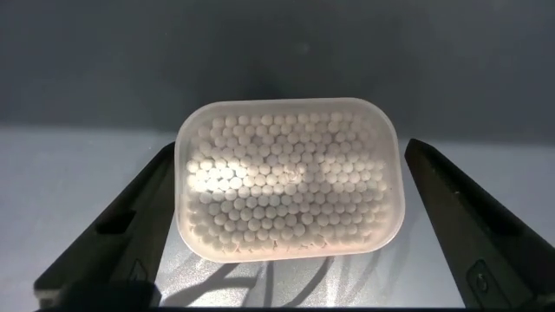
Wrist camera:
Can the hand, opened 100 millimeters, get around the container located at (290,193)?
=> yes
Measure the container located at (290,193) for me, longest side. (Unit: millimeters)
=> approximately 87 millimeters
